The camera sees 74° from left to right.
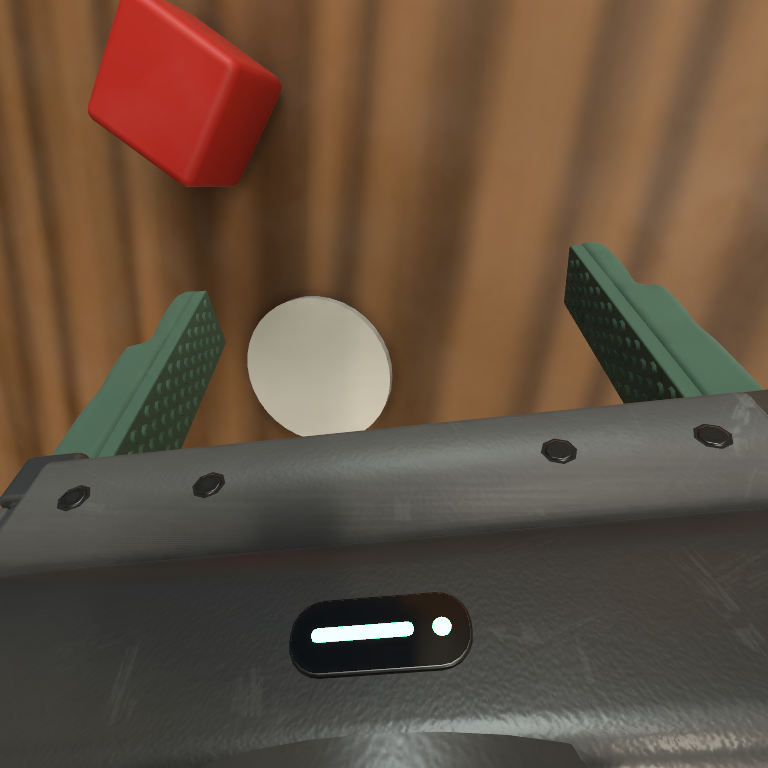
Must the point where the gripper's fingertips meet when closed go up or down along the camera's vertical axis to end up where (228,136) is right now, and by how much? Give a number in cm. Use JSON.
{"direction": "up", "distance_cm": 8.8}

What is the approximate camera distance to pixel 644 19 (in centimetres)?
21.3

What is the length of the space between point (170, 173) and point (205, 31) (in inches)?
2.50

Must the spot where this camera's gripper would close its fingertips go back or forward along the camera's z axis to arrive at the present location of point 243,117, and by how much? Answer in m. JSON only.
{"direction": "forward", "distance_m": 0.078}

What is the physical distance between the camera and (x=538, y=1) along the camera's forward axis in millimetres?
219

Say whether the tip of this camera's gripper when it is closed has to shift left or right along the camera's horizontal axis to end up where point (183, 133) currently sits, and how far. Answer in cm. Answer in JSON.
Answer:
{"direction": "left", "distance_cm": 9.0}

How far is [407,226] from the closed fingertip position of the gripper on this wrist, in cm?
11.8

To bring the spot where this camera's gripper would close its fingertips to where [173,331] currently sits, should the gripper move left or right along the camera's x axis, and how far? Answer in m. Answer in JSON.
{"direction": "left", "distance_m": 0.059}

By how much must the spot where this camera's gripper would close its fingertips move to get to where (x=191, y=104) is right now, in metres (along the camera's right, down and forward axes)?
(-0.085, -0.094, 0.060)

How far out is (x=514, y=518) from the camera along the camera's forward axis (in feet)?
0.21

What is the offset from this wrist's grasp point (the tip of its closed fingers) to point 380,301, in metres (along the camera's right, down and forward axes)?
(-0.003, -0.018, 0.122)

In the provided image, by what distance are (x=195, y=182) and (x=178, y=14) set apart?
0.07 meters

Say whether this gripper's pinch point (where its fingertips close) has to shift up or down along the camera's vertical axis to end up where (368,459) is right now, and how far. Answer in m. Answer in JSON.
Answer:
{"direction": "down", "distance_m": 0.039}

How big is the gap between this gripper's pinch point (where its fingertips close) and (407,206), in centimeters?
12.0

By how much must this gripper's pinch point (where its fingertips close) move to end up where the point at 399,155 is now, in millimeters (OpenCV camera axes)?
(7, -87, 93)

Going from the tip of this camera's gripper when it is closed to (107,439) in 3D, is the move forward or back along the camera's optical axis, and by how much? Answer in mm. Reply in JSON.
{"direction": "back", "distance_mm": 55}

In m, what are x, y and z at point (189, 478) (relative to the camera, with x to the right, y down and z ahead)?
(-0.029, 0.014, 0.076)

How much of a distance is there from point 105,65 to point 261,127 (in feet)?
0.23

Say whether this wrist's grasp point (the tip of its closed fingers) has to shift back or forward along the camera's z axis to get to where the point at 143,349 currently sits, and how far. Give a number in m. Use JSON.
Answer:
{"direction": "back", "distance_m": 0.029}

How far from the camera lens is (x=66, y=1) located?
0.27m
